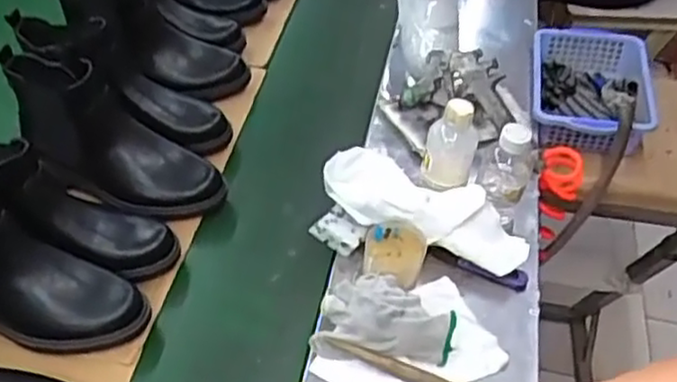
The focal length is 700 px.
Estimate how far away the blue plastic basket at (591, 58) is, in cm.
103.8
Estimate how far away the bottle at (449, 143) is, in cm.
81.2
